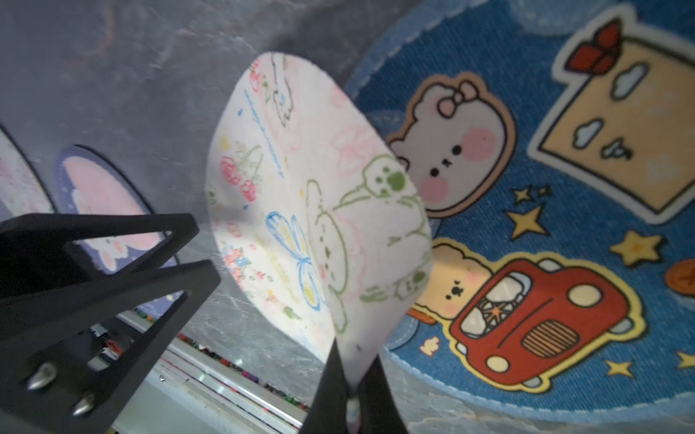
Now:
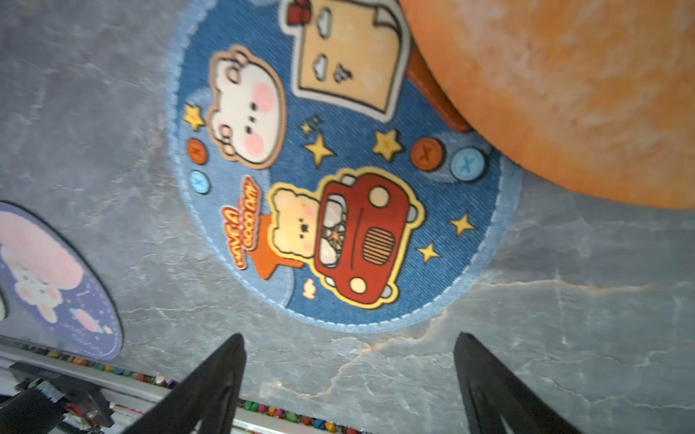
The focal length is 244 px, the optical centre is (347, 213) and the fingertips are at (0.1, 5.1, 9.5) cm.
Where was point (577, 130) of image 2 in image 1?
out of view
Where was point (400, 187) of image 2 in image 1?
[624, 297]
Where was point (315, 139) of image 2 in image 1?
[528, 210]
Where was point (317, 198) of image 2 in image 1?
[492, 269]
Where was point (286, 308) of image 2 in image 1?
[391, 351]
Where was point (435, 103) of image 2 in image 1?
out of view
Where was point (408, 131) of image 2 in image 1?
[682, 243]
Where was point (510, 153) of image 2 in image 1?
out of view
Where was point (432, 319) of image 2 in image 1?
[575, 423]
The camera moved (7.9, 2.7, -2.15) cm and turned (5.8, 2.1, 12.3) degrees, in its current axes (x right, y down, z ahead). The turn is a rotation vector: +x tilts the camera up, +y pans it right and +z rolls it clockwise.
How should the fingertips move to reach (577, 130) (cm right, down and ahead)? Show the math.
In image 1: out of view, so can't triangulate
Estimated depth ≈ 8.4 cm
Right of the camera ≈ 8.0 cm
Down from the camera ≈ -2.7 cm
Offset = (right, down, depth) − fingertips = (8.0, -2.7, 8.4) − (0.1, 5.1, 9.5) = (7.9, -7.8, -1.1) cm
Between the fingers? no
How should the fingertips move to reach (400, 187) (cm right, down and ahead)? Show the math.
In image 1: (624, 297)
Lens distortion: small
Corrected for the turn = (624, 297) rotated by (-5.8, -2.1, -12.3) degrees = (625, 261)
Disparity in x = 625 − 400 = 225 px
Pixels from centre = 625 − 347 = 278 px
Depth = (focal length × move right − pixels from centre × move ahead) ÷ disparity = (244 × 7.9 − 278 × (-2.15)) ÷ 225 = (1927.6 − (-597.7)) ÷ 225 = 2525.3 ÷ 225 = 11.2 cm
Right of the camera = (x − centre x) × depth ÷ focal length = (400 − 347) × 11.2 ÷ 244 = 2.4 cm
Down from the camera = (y − centre y) × depth ÷ focal length = (187 − 213) × 11.2 ÷ 244 = -1.2 cm
Offset = (right, down, depth) − fingertips = (2.4, -1.2, 11.2) − (0.1, 5.1, 9.5) = (2.3, -6.3, 1.7) cm
Between the fingers? no
